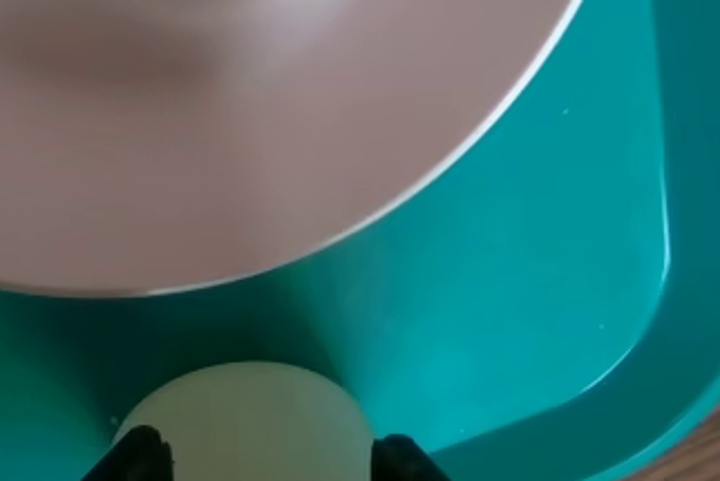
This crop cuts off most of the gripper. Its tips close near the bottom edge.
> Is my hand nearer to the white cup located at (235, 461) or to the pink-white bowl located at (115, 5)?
the white cup
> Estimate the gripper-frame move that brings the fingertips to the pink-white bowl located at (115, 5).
left: 2.5 cm; up: 5.0 cm; forward: 4.8 cm
